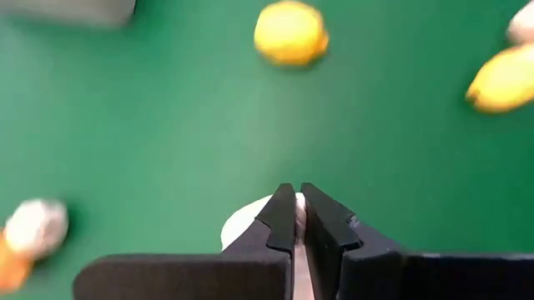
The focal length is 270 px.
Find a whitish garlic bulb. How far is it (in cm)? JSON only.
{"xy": [37, 223], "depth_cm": 25.0}
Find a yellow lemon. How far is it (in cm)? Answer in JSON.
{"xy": [289, 32], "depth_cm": 24.0}
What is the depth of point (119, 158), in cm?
28.3
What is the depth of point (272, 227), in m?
0.069
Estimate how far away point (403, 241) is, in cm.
26.2
